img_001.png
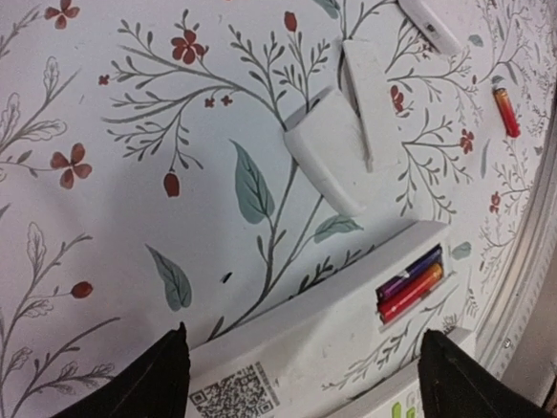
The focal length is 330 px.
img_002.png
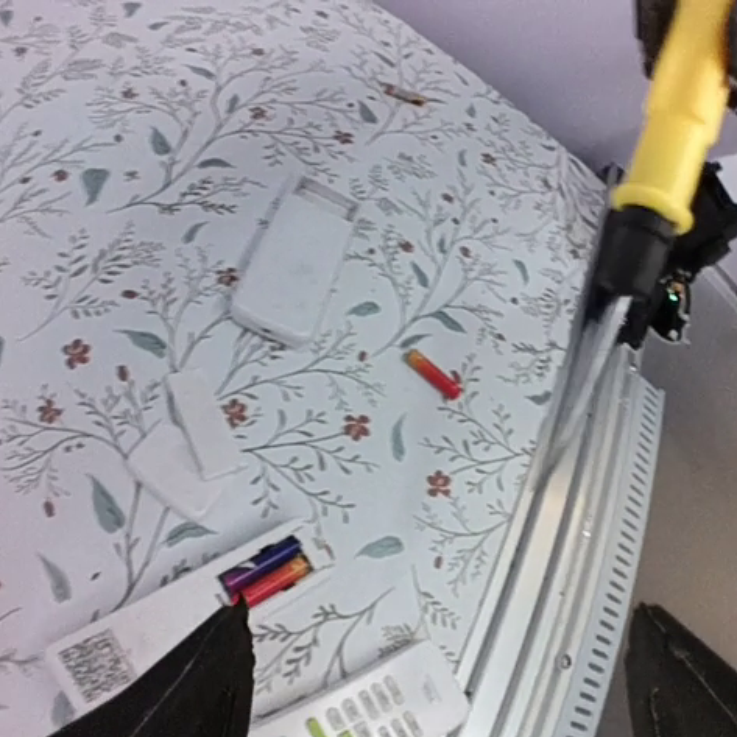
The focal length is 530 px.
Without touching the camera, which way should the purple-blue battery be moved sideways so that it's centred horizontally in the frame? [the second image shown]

right

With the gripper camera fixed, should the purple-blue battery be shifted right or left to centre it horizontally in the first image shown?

left

